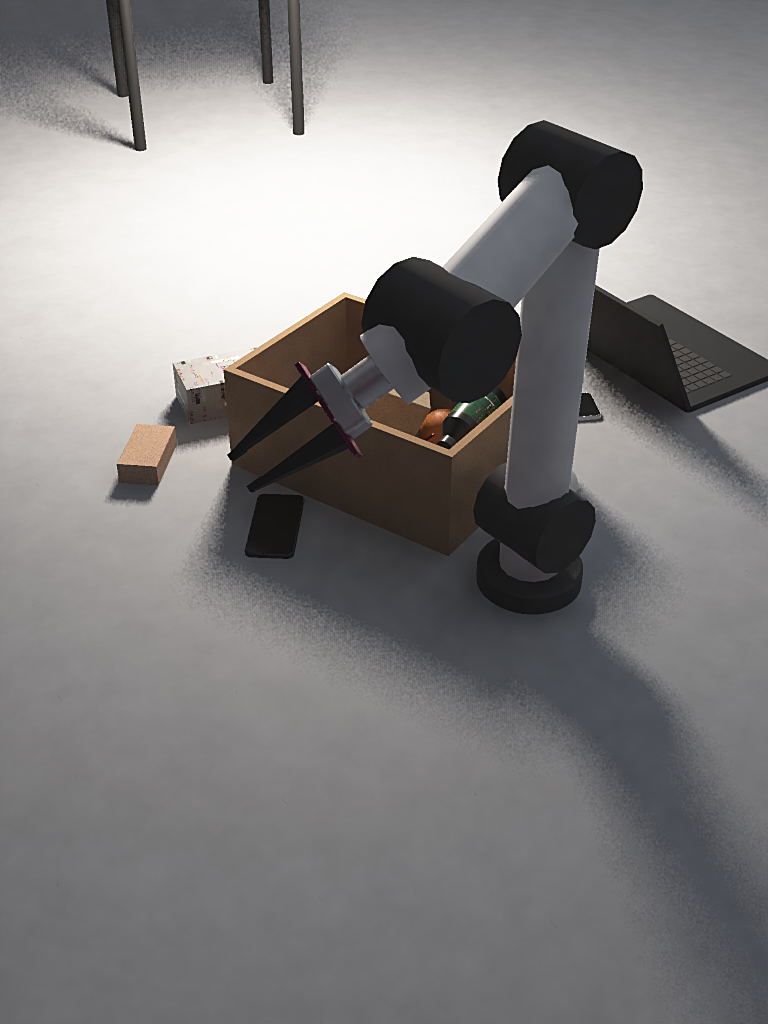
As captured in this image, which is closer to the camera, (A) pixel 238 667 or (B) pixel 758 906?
(B) pixel 758 906

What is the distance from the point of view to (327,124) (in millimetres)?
3200

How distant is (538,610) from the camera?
68.45 inches

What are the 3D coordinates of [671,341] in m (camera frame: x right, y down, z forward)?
(0.508, -0.302, 2.312)

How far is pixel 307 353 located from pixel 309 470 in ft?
0.790

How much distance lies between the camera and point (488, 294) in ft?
4.157

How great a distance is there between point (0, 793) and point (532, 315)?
0.827 metres

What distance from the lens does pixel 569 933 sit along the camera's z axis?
1349mm

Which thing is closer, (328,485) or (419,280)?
(419,280)

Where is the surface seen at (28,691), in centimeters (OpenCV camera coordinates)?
(-44.4, 22.4, 163.3)

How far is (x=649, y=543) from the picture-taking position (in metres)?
1.870

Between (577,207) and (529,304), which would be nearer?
(577,207)

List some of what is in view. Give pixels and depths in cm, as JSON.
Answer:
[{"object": "laptop", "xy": [651, 356], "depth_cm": 209.8}, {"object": "phone", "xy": [275, 526], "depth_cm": 189.0}]

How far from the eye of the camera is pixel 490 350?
1.284 m

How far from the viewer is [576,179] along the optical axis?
1.394 m

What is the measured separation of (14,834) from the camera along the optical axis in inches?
57.20

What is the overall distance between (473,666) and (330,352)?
2.237 feet

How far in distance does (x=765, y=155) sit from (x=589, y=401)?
1.218 meters
